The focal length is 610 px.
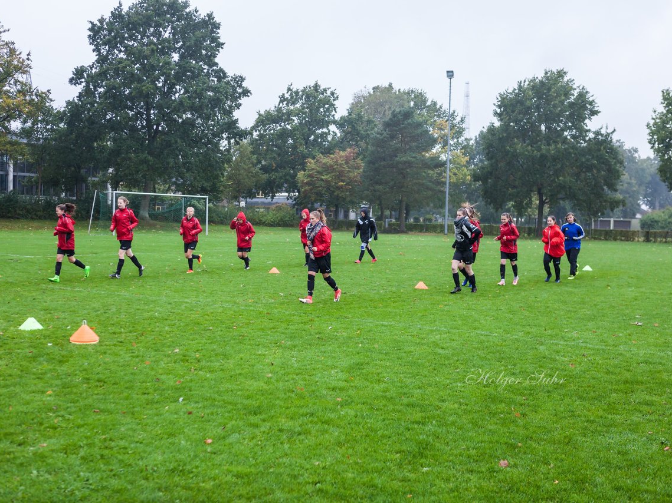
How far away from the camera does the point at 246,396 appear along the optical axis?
5.95 metres

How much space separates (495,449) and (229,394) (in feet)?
8.40

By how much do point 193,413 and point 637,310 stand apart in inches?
377

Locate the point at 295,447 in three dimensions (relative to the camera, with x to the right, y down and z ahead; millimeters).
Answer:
(-318, 1531, 4773)

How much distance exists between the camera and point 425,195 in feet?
205

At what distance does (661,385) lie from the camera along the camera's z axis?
676 cm

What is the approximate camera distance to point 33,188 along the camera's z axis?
61797 mm

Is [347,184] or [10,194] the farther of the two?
[347,184]

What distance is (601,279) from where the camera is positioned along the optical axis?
57.8ft

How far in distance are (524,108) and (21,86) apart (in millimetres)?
43178

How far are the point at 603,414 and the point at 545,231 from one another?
1135 cm

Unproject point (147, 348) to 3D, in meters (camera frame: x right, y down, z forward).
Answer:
(-2.41, 1.25, 7.77)

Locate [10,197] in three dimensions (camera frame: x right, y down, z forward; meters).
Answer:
(-25.29, -4.24, 47.13)

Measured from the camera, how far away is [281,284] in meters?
14.8

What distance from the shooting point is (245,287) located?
14023mm

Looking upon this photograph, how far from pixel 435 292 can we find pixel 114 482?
35.3 ft

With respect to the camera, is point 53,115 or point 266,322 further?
point 53,115

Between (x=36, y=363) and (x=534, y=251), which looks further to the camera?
(x=534, y=251)

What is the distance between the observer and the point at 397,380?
665 centimetres

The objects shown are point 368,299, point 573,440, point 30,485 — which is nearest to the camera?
point 30,485

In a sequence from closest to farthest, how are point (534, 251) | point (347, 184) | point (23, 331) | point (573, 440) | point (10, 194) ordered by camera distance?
1. point (573, 440)
2. point (23, 331)
3. point (534, 251)
4. point (10, 194)
5. point (347, 184)

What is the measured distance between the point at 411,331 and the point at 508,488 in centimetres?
509

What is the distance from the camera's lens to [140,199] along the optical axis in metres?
47.6
